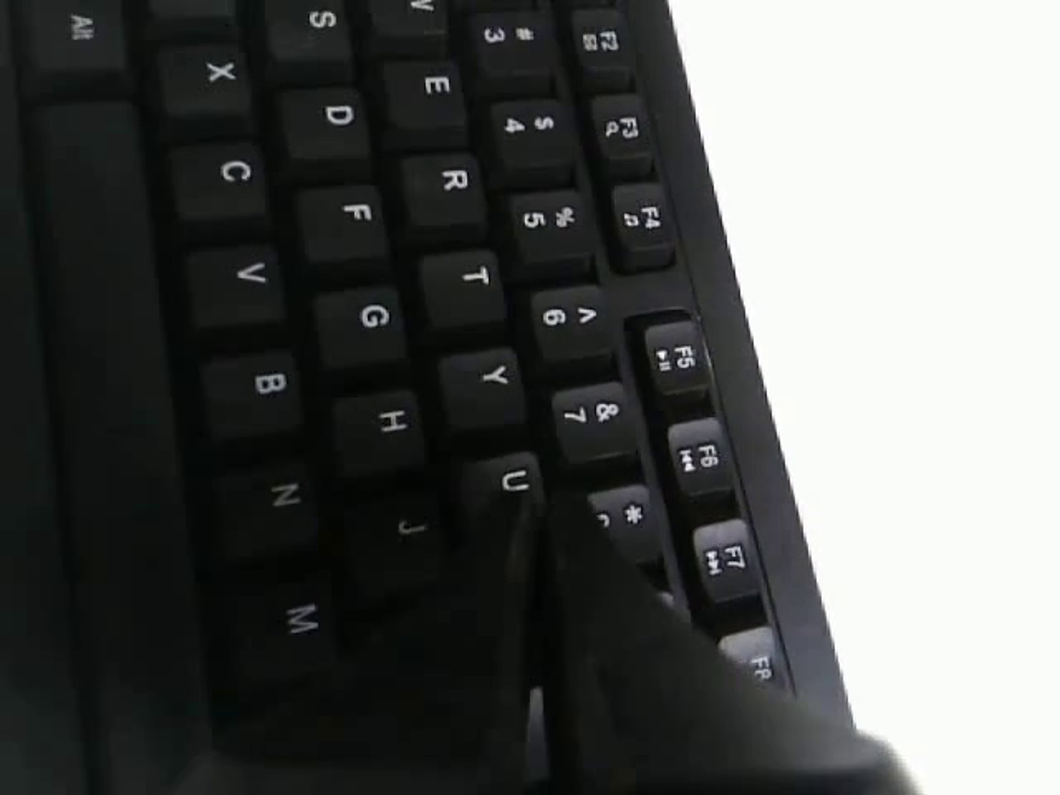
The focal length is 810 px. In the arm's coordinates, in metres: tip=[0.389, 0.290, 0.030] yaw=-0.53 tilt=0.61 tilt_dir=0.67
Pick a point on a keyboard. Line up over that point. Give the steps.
Keyboard: at (361, 269)
Spot straight below the gripper: (506, 585)
Gap right in the picture ≈ -0.027 m
Gap up in the picture ≈ 0.055 m
Picture right, in the arm's axes = (cos(yaw), sin(yaw)) = (cos(-0.53), sin(-0.53)) = (0.863, -0.506)
Picture up, in the arm's axes = (-sin(yaw), cos(yaw)) = (0.506, 0.863)
Move = gap right * picture right + gap up * picture up = -0.027 * (0.863, -0.506) + 0.055 * (0.506, 0.863) = (0.005, 0.061) m
Goal = tip + move = (0.389, 0.290) + (0.005, 0.061) = (0.394, 0.351) m
Length of the move = sqrt(0.005^2 + 0.061^2) = 0.061 m
Lined up before the move (within 0.02 m)? 0.061 >= 0.02, so no
